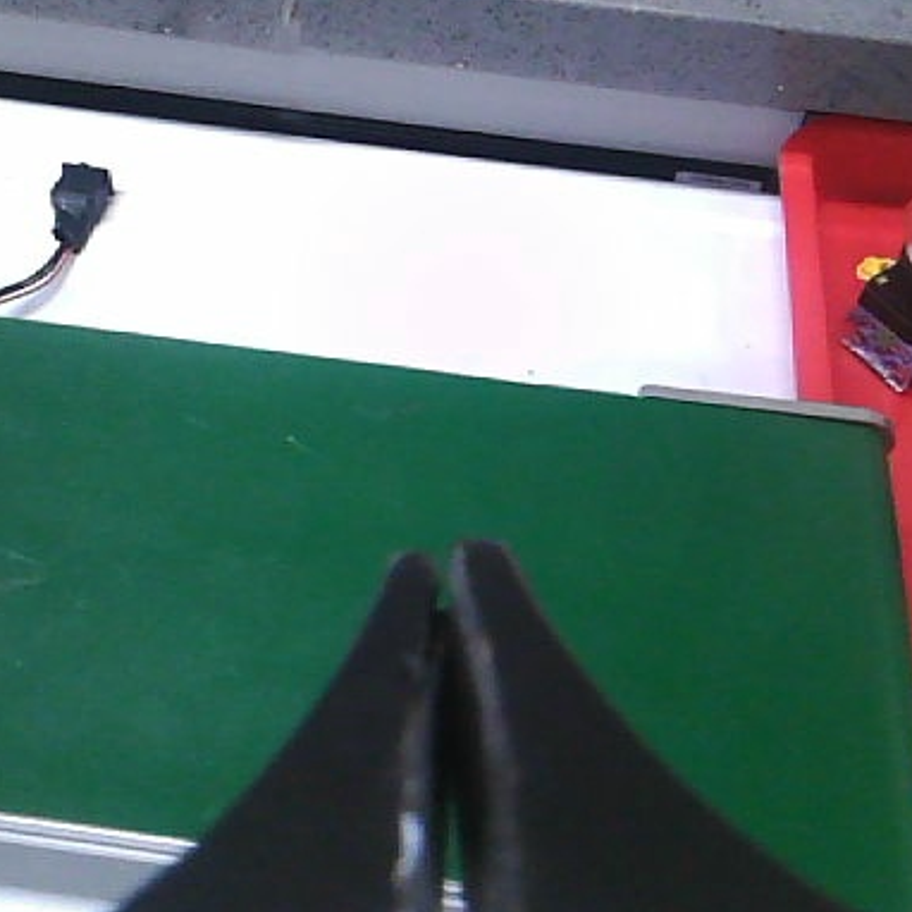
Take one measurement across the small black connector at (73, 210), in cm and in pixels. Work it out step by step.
Actual size ≈ 3.7 cm
Opposite edges: (59, 243), (94, 167)
Size in the image = √((94 - 59)² + (243 - 167)²) = 84 px
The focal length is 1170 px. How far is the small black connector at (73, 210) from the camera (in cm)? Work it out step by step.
Depth = focal length · actual size / size in the image = 1170 · 3.7 / 84 = 51.5 cm
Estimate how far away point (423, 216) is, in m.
0.511
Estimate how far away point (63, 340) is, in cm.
37.2
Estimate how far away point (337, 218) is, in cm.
50.8
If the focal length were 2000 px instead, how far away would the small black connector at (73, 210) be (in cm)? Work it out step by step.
Depth = focal length · actual size / size in the image = 2000 · 3.7 / 84 = 88.1 cm
